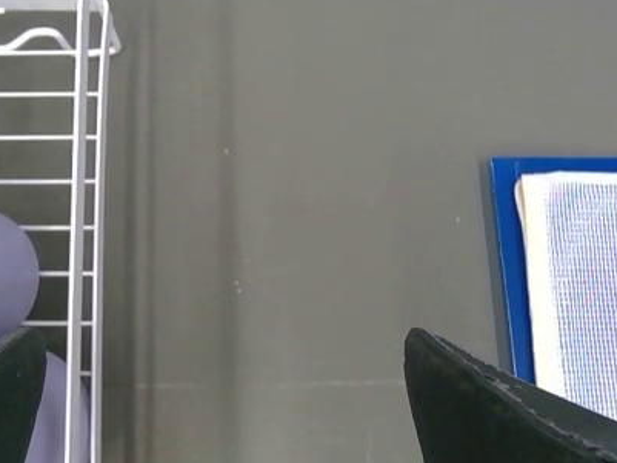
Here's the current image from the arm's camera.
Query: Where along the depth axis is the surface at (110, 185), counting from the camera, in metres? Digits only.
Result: 0.367
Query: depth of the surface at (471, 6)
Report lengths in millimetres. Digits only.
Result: 418
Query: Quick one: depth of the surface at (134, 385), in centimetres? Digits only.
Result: 34.2
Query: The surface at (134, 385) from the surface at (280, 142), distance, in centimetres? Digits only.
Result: 17.4
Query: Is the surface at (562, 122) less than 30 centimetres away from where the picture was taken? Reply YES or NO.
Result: NO.
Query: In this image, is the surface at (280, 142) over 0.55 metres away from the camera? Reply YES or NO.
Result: NO.
